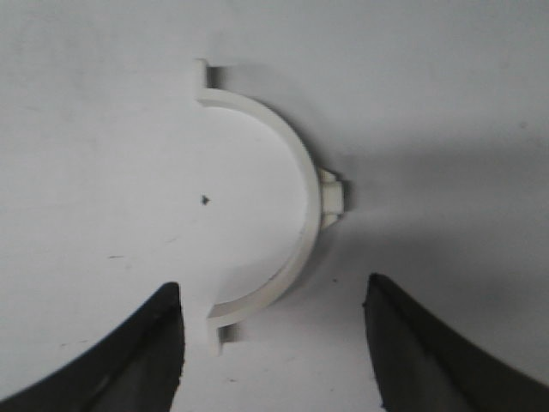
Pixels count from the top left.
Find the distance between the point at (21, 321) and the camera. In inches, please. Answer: 9.4
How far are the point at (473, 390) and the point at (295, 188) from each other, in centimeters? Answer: 17.7
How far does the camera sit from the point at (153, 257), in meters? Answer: 0.238
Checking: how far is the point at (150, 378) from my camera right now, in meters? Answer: 0.086
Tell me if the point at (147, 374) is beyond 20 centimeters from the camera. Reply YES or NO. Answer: NO
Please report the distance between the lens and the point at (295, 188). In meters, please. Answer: 0.238
